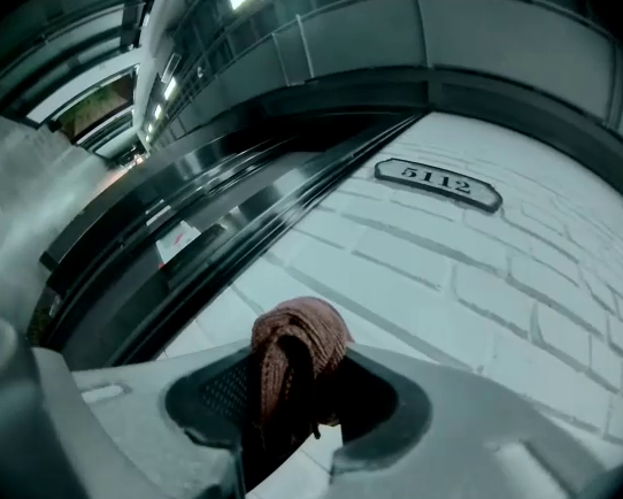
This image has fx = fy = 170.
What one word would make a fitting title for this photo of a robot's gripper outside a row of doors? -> Corridor
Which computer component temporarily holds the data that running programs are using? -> RAM
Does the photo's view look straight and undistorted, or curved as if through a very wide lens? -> It looks strongly curved, as if taken through a very wide or fisheye lens.
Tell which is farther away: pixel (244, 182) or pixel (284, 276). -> pixel (244, 182)
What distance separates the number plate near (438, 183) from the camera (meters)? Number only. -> 0.290
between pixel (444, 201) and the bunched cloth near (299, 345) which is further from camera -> pixel (444, 201)
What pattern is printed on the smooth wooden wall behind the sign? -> The wall behind the sign isn't smooth wood; it is pale and has a brick pattern.
